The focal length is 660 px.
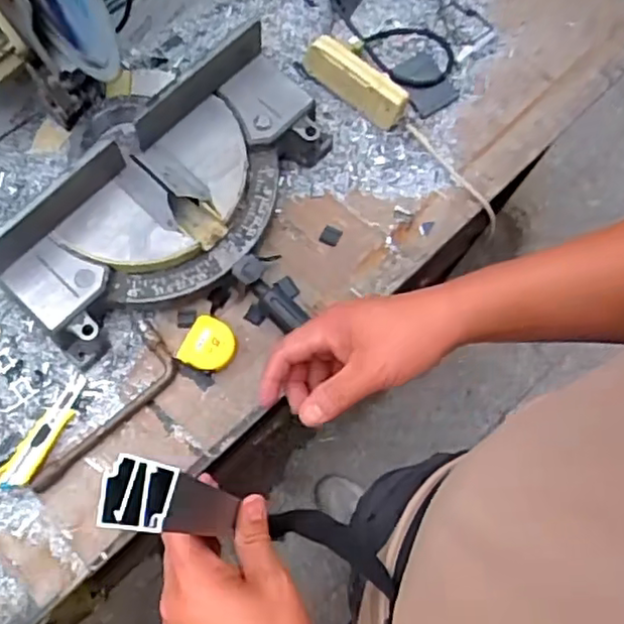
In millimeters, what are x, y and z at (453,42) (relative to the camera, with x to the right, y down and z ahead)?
(208, -402, 1112)

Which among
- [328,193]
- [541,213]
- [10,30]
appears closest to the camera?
[10,30]

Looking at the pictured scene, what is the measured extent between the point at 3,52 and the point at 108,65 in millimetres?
169

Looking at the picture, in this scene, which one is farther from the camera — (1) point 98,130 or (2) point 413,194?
(2) point 413,194

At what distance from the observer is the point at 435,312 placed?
525 millimetres

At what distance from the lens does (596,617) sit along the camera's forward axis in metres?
0.292

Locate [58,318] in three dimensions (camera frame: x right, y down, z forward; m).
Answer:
(-0.316, 0.010, 0.800)

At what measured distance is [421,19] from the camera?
1118mm

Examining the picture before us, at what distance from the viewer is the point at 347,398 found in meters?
0.510

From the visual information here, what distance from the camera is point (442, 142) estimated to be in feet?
3.418

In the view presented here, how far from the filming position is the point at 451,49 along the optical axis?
1.103 metres

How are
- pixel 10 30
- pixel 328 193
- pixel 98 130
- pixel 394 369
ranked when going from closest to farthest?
pixel 394 369
pixel 10 30
pixel 98 130
pixel 328 193

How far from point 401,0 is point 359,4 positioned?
0.226 ft

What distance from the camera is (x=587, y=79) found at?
3.725 feet

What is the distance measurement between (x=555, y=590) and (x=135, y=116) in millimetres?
780

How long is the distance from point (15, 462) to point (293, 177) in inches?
21.52

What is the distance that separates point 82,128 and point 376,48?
0.471 m

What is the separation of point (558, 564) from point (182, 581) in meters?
0.216

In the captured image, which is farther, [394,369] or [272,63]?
[272,63]

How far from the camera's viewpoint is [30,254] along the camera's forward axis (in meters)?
0.824

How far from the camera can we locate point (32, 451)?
31.17 inches

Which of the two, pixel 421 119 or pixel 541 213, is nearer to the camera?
pixel 421 119

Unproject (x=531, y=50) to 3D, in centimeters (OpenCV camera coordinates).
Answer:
(32.8, -39.0, 112.3)
